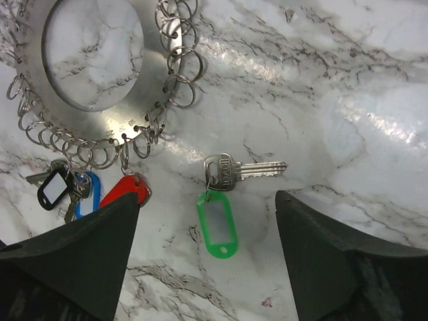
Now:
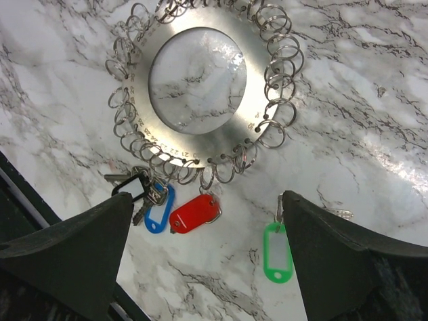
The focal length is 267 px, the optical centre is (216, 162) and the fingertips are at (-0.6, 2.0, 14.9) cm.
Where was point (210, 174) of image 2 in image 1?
[129, 152]
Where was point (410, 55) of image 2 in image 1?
out of view
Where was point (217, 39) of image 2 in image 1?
out of view
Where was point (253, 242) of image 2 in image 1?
[190, 218]
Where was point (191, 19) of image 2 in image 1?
out of view
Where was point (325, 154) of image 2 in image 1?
[244, 102]
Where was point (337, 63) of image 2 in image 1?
out of view
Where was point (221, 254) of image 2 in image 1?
[161, 239]
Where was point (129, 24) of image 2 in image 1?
out of view
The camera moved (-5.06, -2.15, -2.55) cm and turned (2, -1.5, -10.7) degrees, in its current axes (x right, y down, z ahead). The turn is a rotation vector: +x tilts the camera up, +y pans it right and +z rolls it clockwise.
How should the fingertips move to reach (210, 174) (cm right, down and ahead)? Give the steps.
Same point in image 1: (129, 152)
Lens distortion: small
Corrected for the turn = (129, 152) rotated by (-2, 1.5, 10.7) degrees = (139, 146)
Parallax in x = 139 - 210 = -71 px
Pixels from centre = 139 - 216 = -77 px
Depth = (focal length * move right - pixels from centre * move ahead) / parallax = (267 * (-5.06) - (-77) * (-2.55)) / (-71) = (-1351.02 - 196.35) / (-71) = -1547.37 / (-71) = 21.8 cm
Right of the camera = (x - centre x) * depth / focal length = (210 - 216) * 21.8 / 267 = -0.5 cm
Down from the camera = (y - centre y) * depth / focal length = (174 - 162) * 21.8 / 267 = 1.0 cm
Offset = (right, down, depth) - fingertips = (-0.5, 1.0, 21.8) - (-0.6, 2.0, 14.9) = (0.1, -1.0, 6.9) cm
Between the fingers? no
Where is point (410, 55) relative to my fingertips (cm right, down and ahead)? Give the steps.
Same point in image 1: out of view, so can't triangulate
Depth by eye ~ 16.9 cm
Right of the camera ~ 12.5 cm
Down from the camera ~ -6.9 cm
Offset = (right, down, depth) - fingertips = (12.5, -6.9, 16.9) - (-0.6, 2.0, 14.9) = (13.1, -8.9, 2.0) cm
Between the fingers? no
